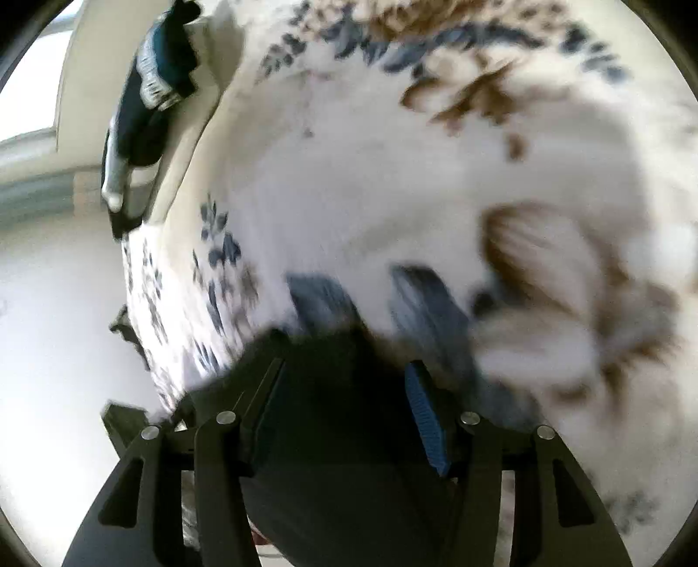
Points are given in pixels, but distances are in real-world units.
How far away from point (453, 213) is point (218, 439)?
0.107m

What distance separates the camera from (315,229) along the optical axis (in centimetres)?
12.9

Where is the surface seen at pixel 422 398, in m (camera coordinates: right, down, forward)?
(0.028, 0.037, 0.090)

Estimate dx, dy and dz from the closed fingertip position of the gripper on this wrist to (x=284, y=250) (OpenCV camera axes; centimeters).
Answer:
(-3.5, -6.1, 1.6)

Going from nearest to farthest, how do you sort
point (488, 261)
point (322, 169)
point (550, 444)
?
point (550, 444) → point (488, 261) → point (322, 169)

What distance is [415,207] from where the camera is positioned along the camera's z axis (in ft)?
0.317

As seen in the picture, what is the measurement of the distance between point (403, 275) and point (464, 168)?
0.160 feet

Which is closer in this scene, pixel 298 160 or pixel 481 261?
pixel 481 261

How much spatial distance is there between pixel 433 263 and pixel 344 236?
0.140ft

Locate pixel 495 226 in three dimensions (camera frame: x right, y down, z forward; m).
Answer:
(0.052, -0.023, 0.080)

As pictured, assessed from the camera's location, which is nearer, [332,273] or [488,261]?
[488,261]

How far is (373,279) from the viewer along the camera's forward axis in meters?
0.115

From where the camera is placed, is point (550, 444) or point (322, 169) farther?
point (322, 169)

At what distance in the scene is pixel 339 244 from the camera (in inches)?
4.79

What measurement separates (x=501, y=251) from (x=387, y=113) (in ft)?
0.234

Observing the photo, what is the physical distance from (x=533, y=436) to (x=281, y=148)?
17.4 centimetres

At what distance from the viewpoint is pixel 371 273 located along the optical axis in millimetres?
115

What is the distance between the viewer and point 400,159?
0.095 meters

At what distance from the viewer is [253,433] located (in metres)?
0.069

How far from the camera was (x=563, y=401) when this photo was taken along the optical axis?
0.072 meters

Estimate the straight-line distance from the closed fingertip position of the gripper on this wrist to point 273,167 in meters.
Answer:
0.118

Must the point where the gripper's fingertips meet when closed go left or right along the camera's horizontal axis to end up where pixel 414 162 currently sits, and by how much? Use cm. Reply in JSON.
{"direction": "right", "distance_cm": 2.5}

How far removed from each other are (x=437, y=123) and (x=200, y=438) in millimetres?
133

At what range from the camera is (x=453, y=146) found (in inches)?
3.18

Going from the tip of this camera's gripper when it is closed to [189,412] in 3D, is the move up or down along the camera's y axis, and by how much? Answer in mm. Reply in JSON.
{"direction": "down", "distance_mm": 92}

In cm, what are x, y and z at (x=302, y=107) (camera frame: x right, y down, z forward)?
(-2.3, -10.0, 11.7)

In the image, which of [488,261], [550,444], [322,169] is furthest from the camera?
[322,169]
